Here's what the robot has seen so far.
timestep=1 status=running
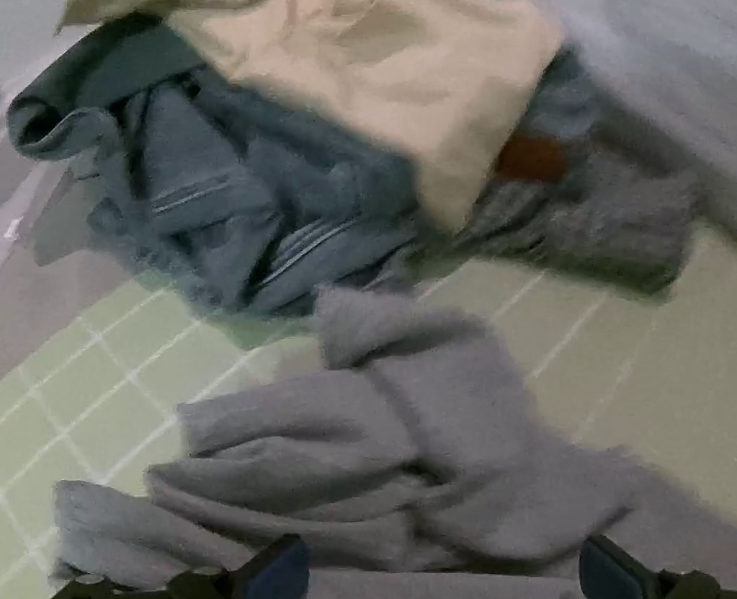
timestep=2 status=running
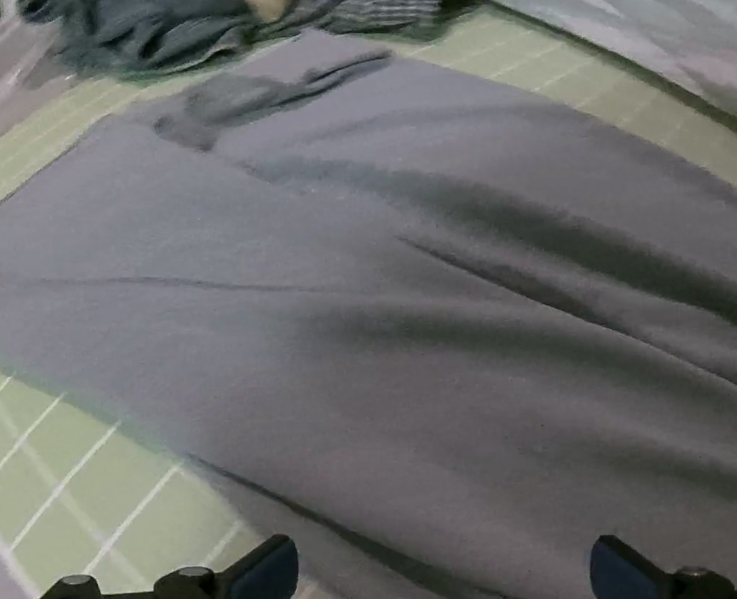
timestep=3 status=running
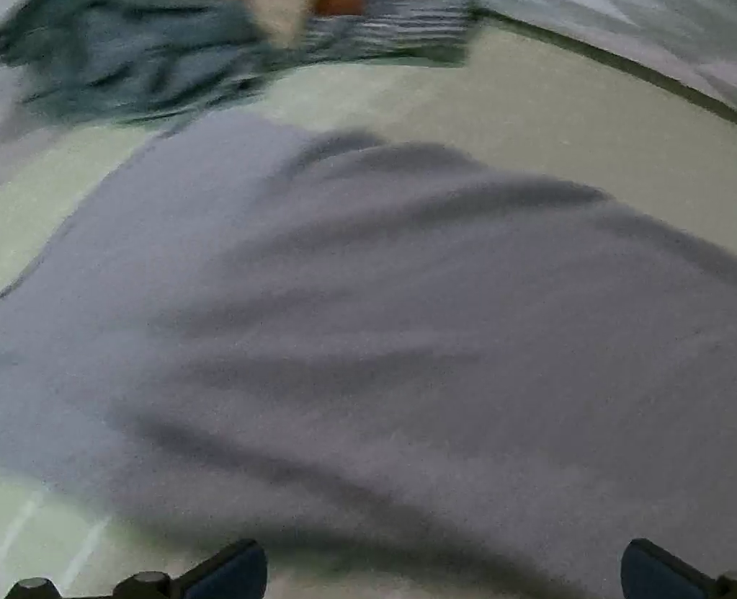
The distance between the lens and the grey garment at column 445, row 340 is 22.2 cm.
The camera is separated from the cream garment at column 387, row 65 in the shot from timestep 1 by 27.4 cm.
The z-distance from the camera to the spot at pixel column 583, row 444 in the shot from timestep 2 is 20.1 cm.
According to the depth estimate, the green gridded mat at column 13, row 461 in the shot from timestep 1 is 20.9 cm from the camera.
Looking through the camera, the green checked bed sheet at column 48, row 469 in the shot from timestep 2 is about 19.3 cm away.
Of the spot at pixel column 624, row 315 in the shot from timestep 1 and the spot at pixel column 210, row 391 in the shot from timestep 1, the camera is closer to the spot at pixel column 210, row 391 in the shot from timestep 1.
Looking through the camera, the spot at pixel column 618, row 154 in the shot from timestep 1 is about 40.1 cm away.
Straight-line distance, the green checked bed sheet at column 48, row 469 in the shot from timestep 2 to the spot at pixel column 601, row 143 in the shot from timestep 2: 39.5 cm.
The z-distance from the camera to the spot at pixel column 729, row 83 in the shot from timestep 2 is 42.2 cm.
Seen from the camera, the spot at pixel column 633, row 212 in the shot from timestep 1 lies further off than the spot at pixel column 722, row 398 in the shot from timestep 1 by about 3.9 cm.
